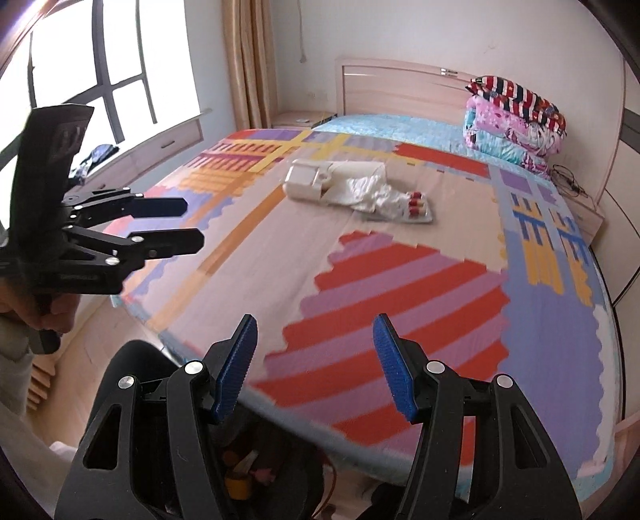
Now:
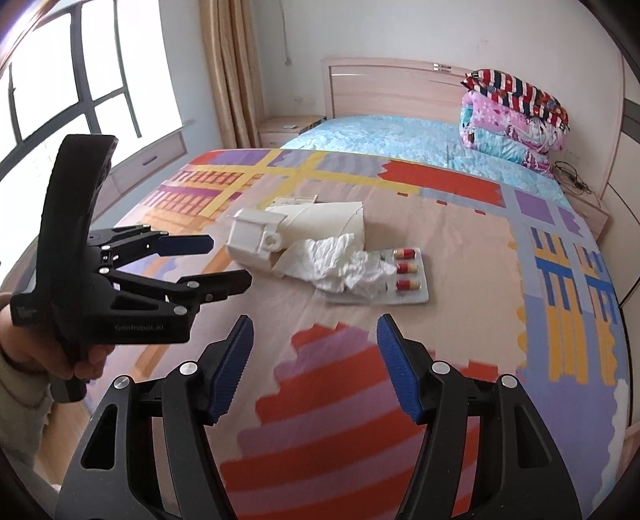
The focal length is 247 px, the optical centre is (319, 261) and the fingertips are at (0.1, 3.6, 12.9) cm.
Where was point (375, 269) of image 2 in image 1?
[395, 195]
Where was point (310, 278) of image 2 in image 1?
[350, 203]
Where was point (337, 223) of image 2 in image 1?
[368, 171]
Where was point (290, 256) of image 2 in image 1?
[335, 189]
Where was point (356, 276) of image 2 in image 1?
[383, 198]
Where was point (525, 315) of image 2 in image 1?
[504, 241]
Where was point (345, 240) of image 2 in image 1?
[375, 178]
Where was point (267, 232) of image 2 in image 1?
[320, 171]
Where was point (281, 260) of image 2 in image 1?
[328, 192]
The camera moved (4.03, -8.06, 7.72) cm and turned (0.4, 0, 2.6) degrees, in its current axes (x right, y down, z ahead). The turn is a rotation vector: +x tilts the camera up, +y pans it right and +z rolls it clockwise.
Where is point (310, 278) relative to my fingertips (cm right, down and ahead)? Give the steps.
In image 1: (350, 203)
Lens distortion: small
Corrected for the turn = (350, 203) rotated by (-0.4, 0, -2.6) degrees = (347, 203)
Parallax in y = 203 - 278 = -75 px
Pixels from centre = 203 - 261 = -58 px
Depth = (focal length * move down - pixels from centre * move ahead) / parallax = (247 * (-8.06) - (-58) * 7.72) / (-75) = (-1990.82 - (-447.76)) / (-75) = -1543.06 / (-75) = 20.6 cm
Right of the camera = (x - centre x) * depth / focal length = (310 - 319) * 20.6 / 247 = -0.8 cm
Down from the camera = (y - centre y) * depth / focal length = (278 - 261) * 20.6 / 247 = 1.4 cm
Offset = (right, down, depth) - fingertips = (-0.8, 1.4, 20.6) - (0.1, 3.6, 12.9) = (-0.9, -2.2, 7.7) cm
Between the fingers? no
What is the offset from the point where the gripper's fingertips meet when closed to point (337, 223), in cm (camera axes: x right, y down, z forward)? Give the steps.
In image 1: (368, 171)
Lens distortion: too large to triangulate
Depth by eye ~ 21.7 cm
Right of the camera = (x - centre x) * depth / focal length = (337 - 319) * 21.7 / 247 = 1.6 cm
Down from the camera = (y - centre y) * depth / focal length = (223 - 261) * 21.7 / 247 = -3.3 cm
Offset = (right, down, depth) - fingertips = (1.6, -3.3, 21.7) - (0.1, 3.6, 12.9) = (1.5, -6.9, 8.8) cm
Between the fingers? no
